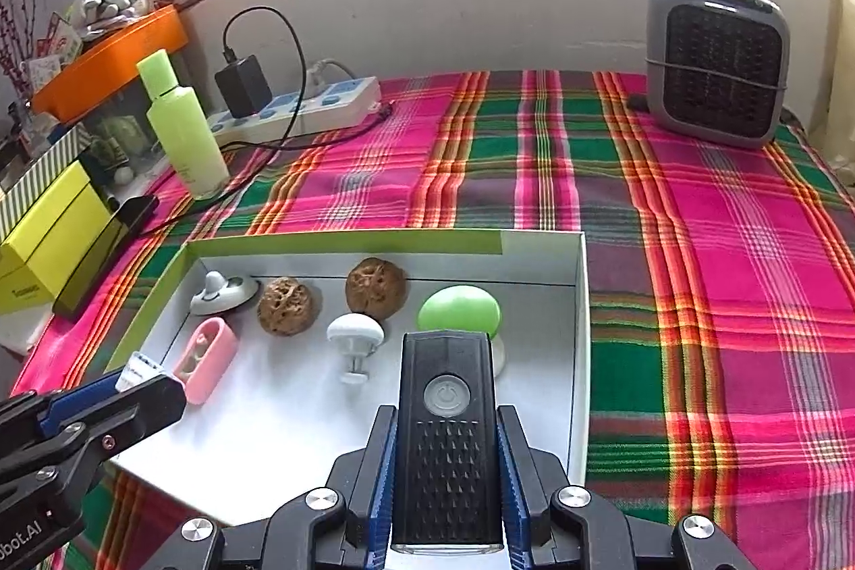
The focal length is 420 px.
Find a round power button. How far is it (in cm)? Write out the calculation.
Location: (446, 396)
Opposite edges: (424, 395), (470, 395)
Span in the image = 470 - 424 = 46 px
Physical span ≈ 1.3 cm
Depth = focal length · physical span / span in the image = 420 · 1.3 / 46 = 11.9 cm
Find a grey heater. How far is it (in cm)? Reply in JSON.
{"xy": [716, 40], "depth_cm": 20.0}
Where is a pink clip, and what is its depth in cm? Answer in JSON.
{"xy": [214, 344], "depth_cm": 19.7}
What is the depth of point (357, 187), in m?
0.283
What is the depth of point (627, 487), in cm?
13.7
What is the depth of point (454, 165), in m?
0.284
